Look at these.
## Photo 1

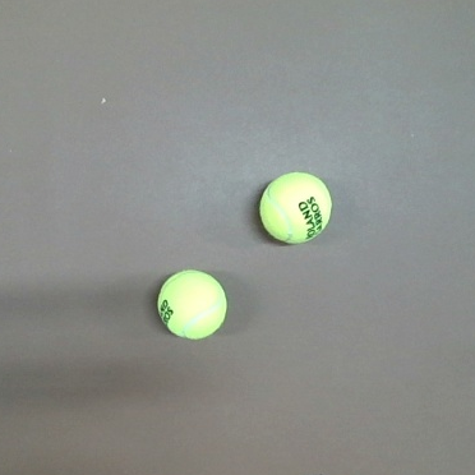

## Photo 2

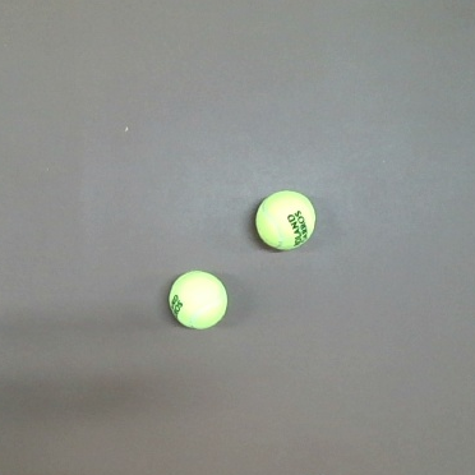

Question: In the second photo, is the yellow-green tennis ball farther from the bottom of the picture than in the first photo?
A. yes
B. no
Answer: B

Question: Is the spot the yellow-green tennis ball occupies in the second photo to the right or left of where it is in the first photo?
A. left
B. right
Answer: A

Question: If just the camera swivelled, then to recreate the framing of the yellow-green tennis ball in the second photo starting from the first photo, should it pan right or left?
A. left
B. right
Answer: B

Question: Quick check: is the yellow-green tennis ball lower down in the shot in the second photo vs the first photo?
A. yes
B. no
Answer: A

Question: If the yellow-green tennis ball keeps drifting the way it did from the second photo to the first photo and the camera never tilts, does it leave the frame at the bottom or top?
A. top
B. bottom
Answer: A

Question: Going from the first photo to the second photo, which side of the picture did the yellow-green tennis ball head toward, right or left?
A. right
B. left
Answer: B

